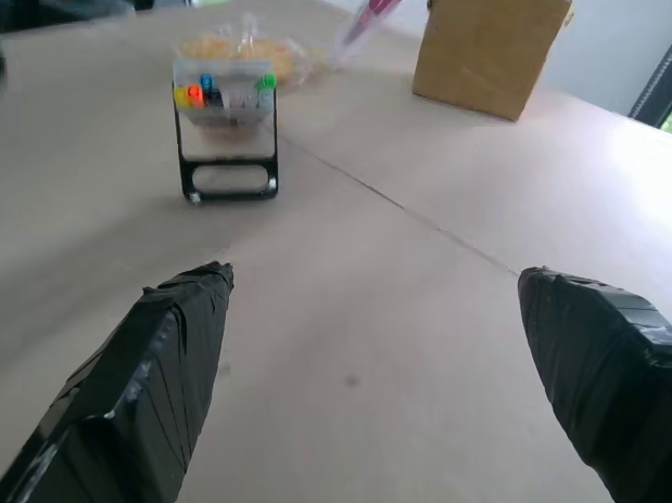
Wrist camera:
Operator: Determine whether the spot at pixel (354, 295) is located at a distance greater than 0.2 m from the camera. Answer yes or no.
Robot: Yes
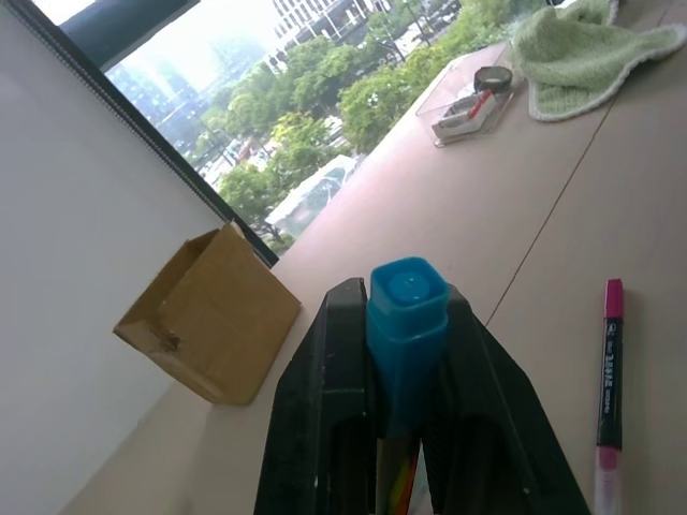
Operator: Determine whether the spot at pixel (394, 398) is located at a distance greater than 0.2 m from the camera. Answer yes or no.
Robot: No
